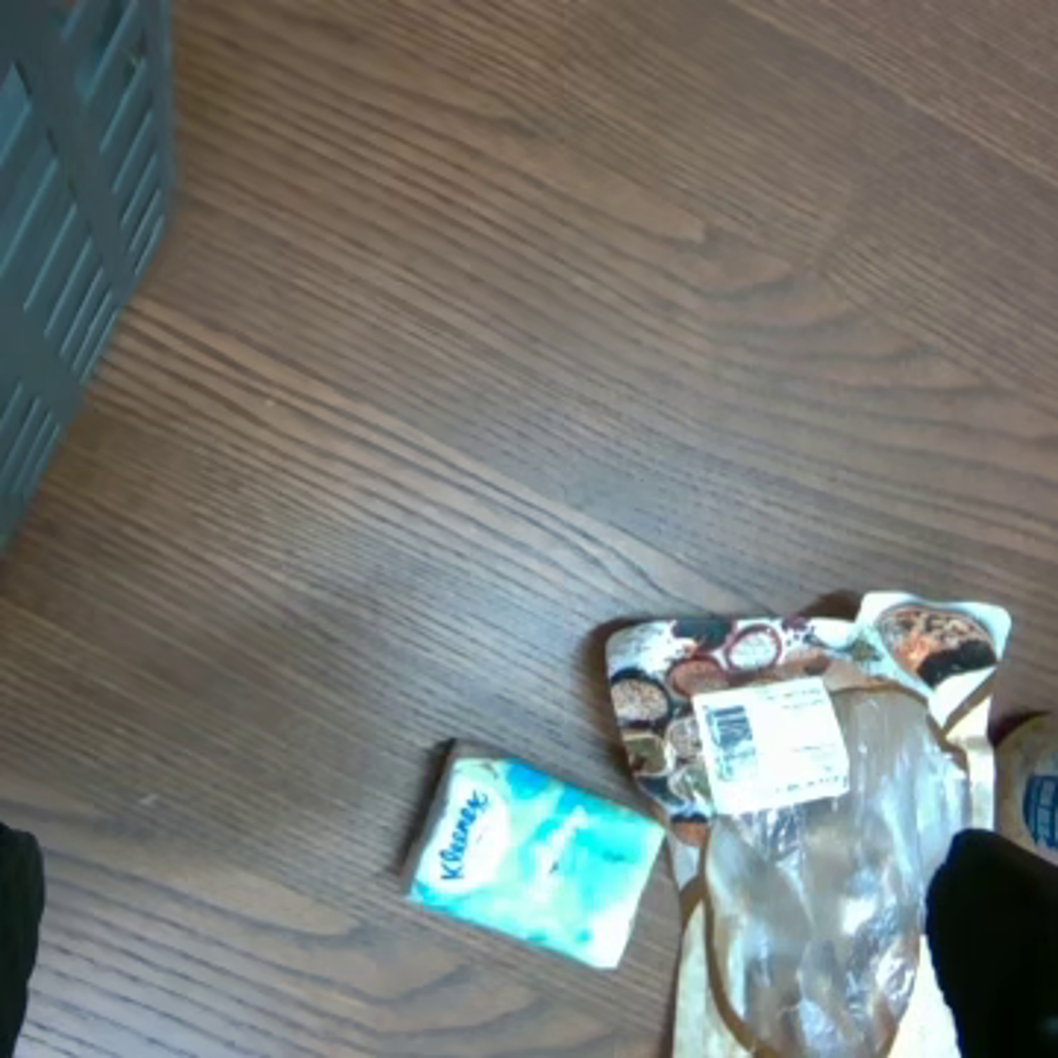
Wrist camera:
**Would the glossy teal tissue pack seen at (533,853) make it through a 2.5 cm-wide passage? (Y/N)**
N

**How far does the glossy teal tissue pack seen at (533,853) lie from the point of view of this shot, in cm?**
The range from the camera to the glossy teal tissue pack seen at (533,853) is 30.9 cm.

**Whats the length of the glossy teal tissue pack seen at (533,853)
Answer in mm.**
The real-world length of the glossy teal tissue pack seen at (533,853) comes to approximately 75 mm.

